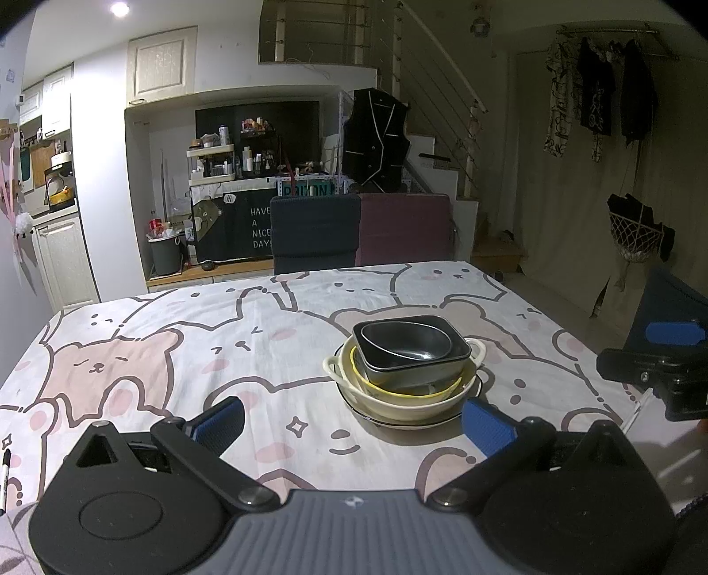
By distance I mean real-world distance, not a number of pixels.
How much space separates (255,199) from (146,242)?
876 millimetres

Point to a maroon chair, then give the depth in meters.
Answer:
(405, 230), 2.190 meters

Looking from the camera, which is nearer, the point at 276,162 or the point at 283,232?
the point at 283,232

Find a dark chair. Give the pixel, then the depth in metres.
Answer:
(314, 234), 1.376 metres

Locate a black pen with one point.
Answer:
[5, 469]

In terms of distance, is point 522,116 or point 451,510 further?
point 522,116

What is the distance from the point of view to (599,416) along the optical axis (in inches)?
15.33

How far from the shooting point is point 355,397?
0.388 meters

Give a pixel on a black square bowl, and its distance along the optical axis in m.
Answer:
(416, 371), 0.370 m

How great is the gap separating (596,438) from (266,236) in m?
2.340

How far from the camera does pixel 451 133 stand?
213.3cm

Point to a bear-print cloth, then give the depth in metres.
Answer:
(176, 345), 0.540 metres

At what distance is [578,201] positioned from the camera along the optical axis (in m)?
2.111

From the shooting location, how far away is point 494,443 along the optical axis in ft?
0.337

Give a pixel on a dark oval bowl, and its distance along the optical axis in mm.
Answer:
[405,345], 434 mm

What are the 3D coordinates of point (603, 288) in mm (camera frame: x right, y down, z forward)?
(1969, -267, 2050)

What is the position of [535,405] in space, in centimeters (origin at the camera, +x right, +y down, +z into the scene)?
(26.7, 12.3, 42.3)

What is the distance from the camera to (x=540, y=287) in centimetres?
265.3

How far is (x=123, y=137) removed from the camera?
4.817ft

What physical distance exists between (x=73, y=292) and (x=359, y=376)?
2613 mm

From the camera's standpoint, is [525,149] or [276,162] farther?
[525,149]

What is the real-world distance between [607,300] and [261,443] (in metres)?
2.687

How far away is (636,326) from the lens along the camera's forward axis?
93.6 centimetres
